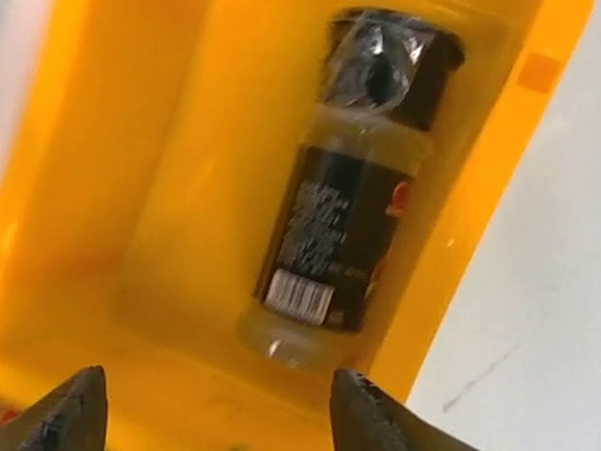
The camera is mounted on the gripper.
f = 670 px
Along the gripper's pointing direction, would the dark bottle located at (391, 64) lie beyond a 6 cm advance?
Yes
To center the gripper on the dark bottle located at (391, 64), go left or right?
Right
